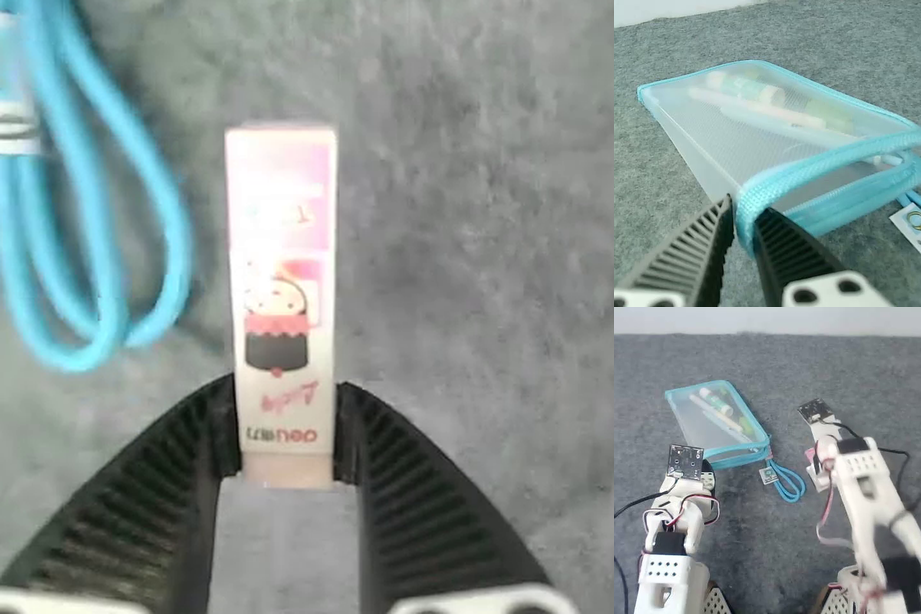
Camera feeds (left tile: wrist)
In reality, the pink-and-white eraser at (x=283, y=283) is 1.8 cm wide.
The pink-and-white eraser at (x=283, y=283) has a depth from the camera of 11.1 cm.
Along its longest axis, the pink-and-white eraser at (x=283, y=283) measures 6.8 cm.
